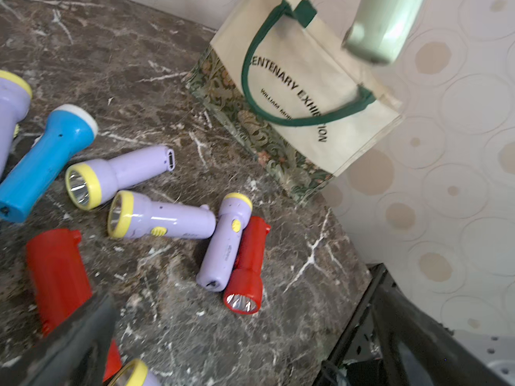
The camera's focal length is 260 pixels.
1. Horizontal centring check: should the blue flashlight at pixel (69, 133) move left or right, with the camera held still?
right
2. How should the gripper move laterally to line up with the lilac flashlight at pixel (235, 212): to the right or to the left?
left
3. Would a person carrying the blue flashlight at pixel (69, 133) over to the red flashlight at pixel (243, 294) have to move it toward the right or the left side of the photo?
right
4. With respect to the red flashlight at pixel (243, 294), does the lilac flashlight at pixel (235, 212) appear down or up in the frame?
up
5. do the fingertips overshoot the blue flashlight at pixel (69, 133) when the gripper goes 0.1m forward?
no
